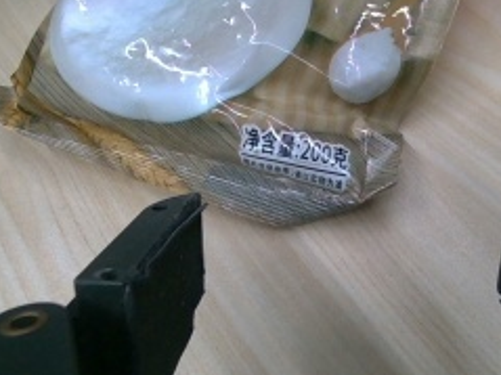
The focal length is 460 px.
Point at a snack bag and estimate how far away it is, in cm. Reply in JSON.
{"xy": [231, 53], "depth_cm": 13.7}
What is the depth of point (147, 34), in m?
0.144
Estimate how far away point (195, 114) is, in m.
0.138
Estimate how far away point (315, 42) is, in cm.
14.3
